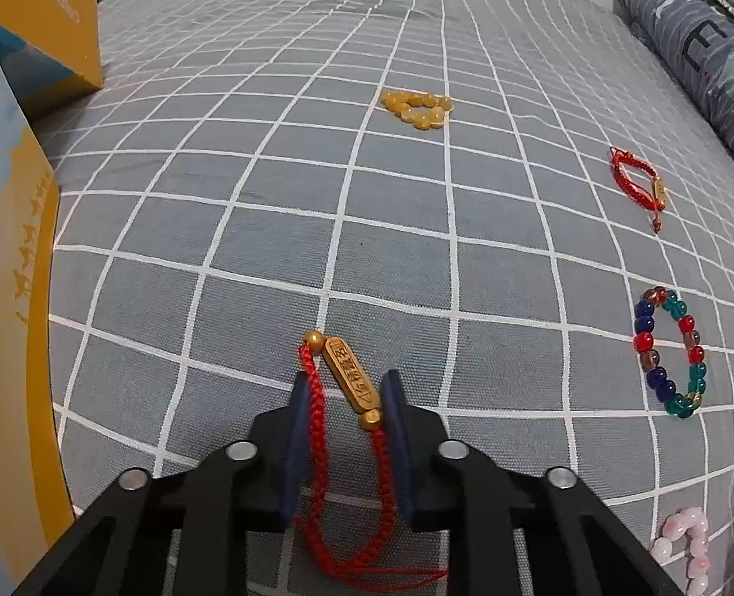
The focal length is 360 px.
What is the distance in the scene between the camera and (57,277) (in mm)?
126

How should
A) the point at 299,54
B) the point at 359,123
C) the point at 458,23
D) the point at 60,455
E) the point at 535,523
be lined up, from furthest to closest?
1. the point at 458,23
2. the point at 299,54
3. the point at 359,123
4. the point at 60,455
5. the point at 535,523

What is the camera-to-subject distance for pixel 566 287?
14.6 centimetres

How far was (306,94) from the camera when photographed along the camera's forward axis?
0.216 meters

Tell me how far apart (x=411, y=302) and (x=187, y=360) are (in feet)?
0.280

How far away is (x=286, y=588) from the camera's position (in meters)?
0.082

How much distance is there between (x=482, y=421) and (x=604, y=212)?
15.5 cm

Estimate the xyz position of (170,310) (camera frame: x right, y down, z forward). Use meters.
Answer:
(-0.076, 0.005, 0.124)

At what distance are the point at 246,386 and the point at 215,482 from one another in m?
0.053

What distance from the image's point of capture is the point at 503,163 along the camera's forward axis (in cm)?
19.0

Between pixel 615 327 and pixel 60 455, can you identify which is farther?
pixel 615 327

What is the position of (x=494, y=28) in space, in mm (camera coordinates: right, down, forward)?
(201, -409, 410)

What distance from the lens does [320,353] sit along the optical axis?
4.82 inches

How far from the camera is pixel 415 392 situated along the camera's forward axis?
118 millimetres

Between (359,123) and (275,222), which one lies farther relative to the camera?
(359,123)

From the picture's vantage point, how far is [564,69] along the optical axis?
354 mm
